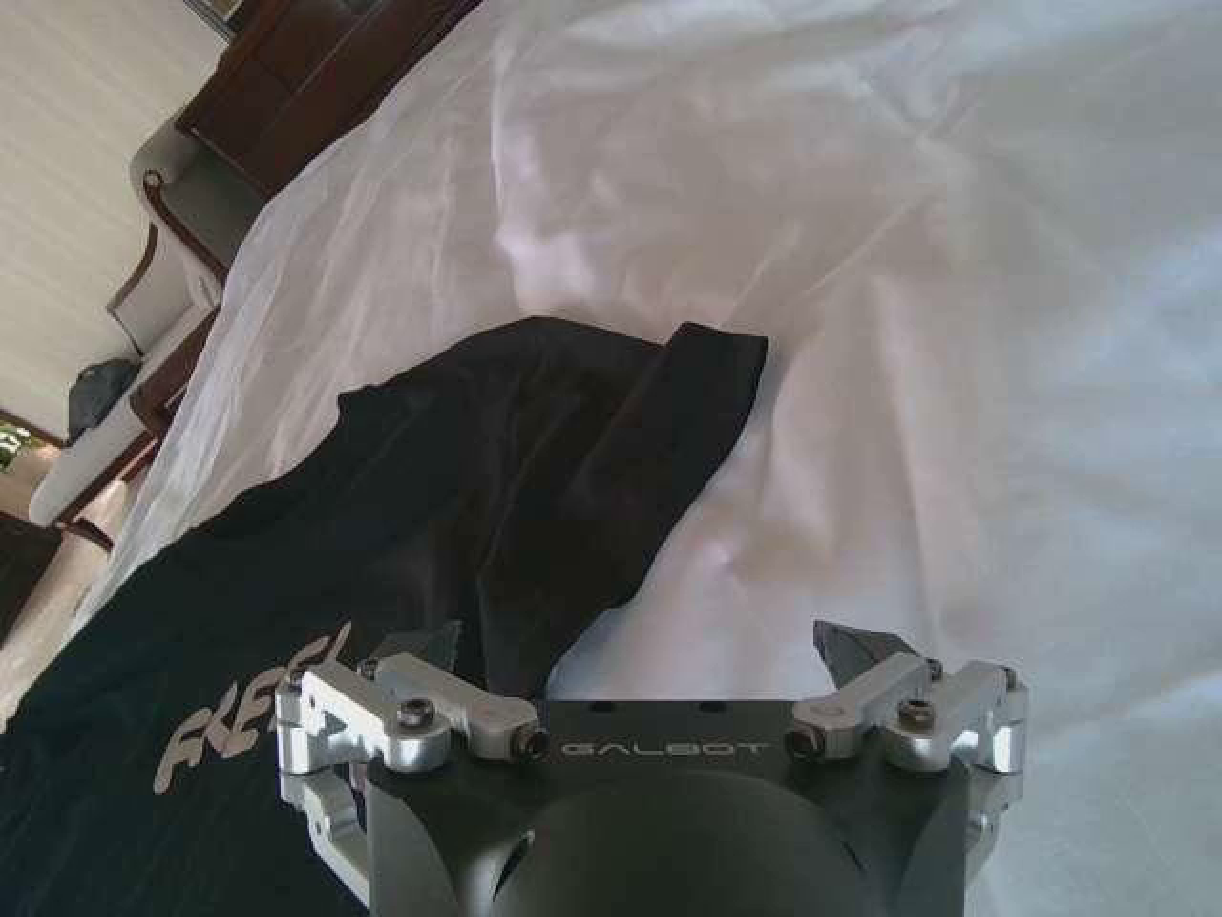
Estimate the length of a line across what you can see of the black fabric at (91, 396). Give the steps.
True span: about 39.8 cm
Endpoints: (69, 426), (120, 360)
Span in pixels = sqrt((120 - 69)^2 + (426 - 360)^2) = 83 px
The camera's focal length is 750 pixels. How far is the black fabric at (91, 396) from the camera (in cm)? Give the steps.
Distance from the camera = focal length * true span / span in pixels = 750 * 39.8 / 83 = 359.6 cm
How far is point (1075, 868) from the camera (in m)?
0.163
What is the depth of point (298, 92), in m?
2.654
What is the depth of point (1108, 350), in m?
0.205
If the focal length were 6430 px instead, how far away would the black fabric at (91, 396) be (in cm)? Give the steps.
Distance from the camera = focal length * true span / span in pixels = 6430 * 39.8 / 83 = 3083.3 cm
